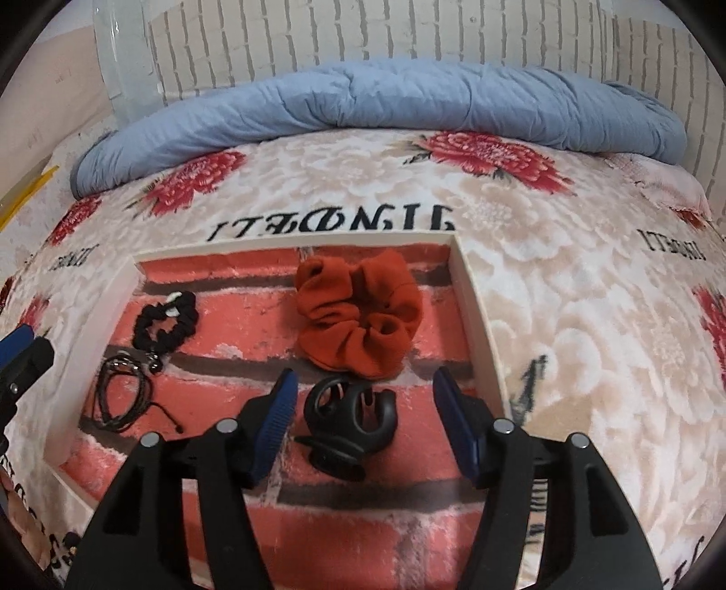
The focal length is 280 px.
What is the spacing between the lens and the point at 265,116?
0.48 m

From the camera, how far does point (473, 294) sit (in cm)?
17.0

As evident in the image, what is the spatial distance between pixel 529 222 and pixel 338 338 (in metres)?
0.24

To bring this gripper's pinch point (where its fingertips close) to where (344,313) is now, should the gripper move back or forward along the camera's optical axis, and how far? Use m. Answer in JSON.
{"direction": "forward", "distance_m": 0.036}

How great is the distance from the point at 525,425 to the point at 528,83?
0.70m

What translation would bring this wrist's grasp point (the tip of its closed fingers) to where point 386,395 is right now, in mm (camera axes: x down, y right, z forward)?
(15, 10, 10)

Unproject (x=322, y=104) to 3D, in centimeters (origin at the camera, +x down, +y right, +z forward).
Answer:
(-38.9, -8.3, 46.1)

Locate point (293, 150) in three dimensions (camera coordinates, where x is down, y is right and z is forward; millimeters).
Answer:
(-263, -126, 441)

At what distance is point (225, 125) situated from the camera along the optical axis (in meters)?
0.48

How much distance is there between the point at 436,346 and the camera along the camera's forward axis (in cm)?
17.8

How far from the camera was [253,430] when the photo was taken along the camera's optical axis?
7.5cm

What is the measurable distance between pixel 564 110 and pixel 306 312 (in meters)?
0.68

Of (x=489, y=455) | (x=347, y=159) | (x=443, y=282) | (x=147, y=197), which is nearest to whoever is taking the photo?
(x=489, y=455)

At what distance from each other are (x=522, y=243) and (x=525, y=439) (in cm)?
22.3

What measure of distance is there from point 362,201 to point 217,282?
0.17 metres

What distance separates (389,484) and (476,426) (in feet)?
0.26

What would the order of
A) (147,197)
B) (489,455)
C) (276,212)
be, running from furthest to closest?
(147,197), (276,212), (489,455)

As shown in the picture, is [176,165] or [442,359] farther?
[176,165]

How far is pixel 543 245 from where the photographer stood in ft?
0.76

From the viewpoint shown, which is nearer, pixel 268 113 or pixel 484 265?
pixel 484 265

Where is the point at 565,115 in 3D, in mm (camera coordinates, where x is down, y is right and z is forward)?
(-404, 446, 395)

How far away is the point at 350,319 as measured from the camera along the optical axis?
16.5 centimetres

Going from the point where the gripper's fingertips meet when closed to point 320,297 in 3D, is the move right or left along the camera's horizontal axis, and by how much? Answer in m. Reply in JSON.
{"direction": "left", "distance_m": 0.027}

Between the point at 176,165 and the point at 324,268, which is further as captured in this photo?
the point at 176,165

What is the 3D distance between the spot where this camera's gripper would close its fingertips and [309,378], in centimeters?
5.4

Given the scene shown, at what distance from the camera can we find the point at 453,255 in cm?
21.0

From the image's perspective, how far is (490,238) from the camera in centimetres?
24.8
